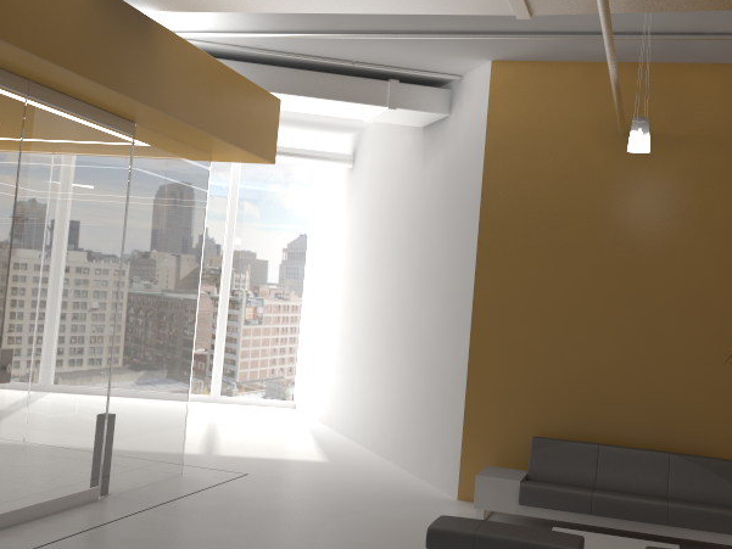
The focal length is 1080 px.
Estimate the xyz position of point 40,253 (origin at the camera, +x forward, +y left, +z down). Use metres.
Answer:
(8.04, 2.46, -0.16)

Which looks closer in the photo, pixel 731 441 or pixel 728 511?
pixel 728 511

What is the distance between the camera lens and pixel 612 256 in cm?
1080

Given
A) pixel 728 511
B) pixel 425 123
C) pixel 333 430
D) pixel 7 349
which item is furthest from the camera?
pixel 333 430

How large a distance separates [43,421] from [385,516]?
323 centimetres

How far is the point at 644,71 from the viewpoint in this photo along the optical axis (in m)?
10.8

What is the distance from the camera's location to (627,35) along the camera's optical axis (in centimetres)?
976

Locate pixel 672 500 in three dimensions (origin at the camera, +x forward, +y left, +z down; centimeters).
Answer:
(967, -266, 197)

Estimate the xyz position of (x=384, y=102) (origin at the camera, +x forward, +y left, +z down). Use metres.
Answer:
(12.09, -0.20, -1.93)

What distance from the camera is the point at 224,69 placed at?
9.92 m

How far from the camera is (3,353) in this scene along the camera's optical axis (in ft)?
25.1

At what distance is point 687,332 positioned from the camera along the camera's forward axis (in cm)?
1058

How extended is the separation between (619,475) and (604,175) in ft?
9.51

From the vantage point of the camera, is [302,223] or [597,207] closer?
[597,207]

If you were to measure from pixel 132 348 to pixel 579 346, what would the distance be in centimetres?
436

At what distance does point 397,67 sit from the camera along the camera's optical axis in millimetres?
11826

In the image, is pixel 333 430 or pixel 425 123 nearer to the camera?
pixel 425 123

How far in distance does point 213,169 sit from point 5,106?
11052mm

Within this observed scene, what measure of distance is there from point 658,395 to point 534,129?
2876mm

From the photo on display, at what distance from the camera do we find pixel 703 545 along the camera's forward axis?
992 centimetres

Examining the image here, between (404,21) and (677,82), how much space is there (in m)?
2.83

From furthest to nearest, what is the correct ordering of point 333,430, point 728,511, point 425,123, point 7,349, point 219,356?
point 219,356, point 333,430, point 425,123, point 728,511, point 7,349

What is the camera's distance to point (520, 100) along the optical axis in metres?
11.1
